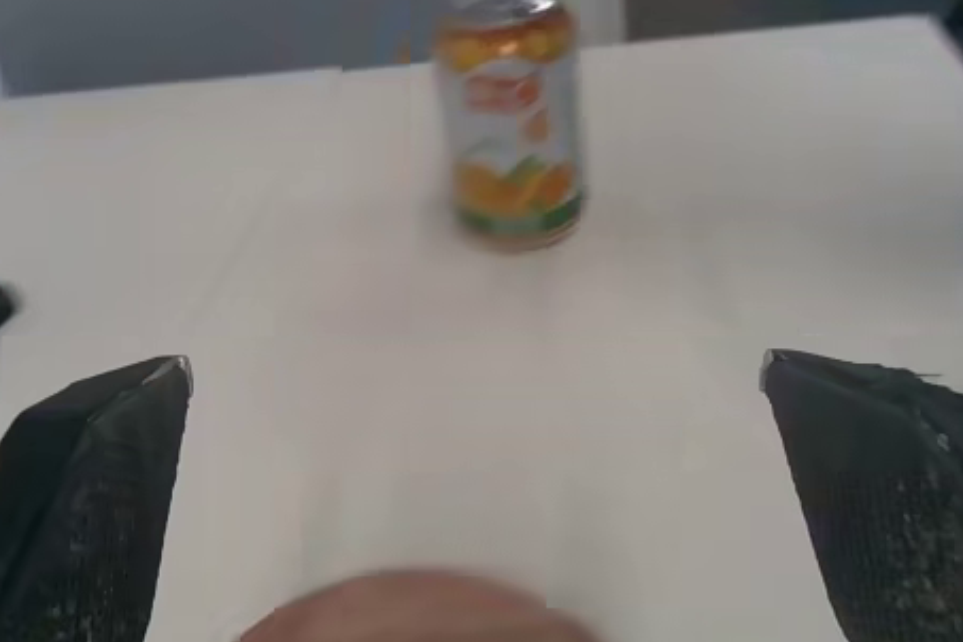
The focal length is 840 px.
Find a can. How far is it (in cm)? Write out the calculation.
Location: (511, 111)
Edges: (445, 116), (576, 108)
Span in the image = sqrt((576 - 445)^2 + (116 - 108)^2) = 131 px
Real span: about 6.0 cm
Depth = focal length * real span / span in the image = 840 * 6.0 / 131 = 38.5 cm
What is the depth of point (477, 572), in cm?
28.7
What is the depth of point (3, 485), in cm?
6.7
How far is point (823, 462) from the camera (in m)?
0.09
